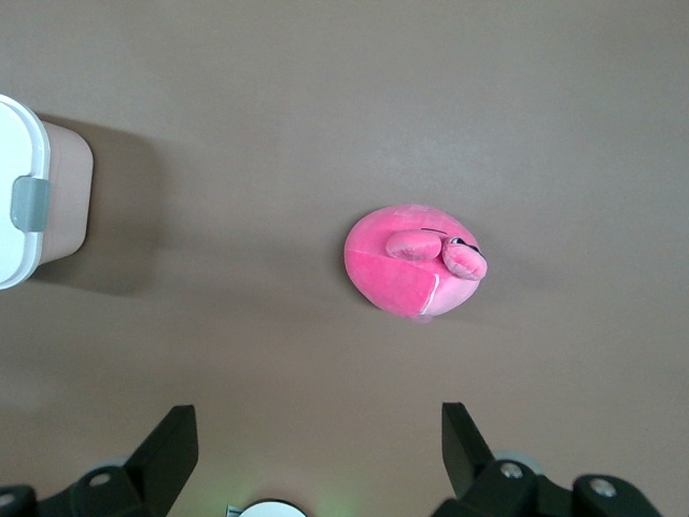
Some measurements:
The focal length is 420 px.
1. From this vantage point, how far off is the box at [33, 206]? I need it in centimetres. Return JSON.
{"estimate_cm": 48.2}
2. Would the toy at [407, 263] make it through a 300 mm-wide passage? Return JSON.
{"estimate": true}
